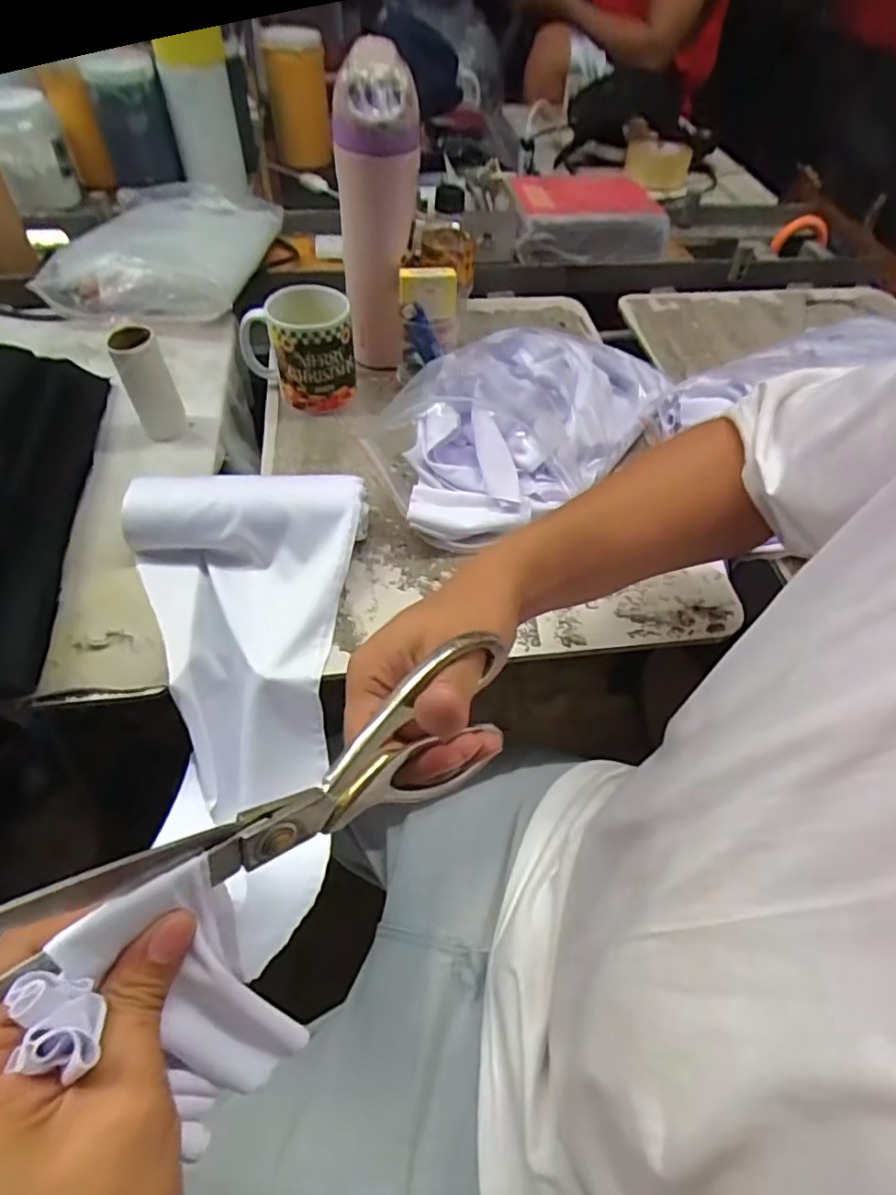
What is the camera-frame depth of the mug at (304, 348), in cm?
64.4
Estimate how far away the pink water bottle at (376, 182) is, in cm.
61.8
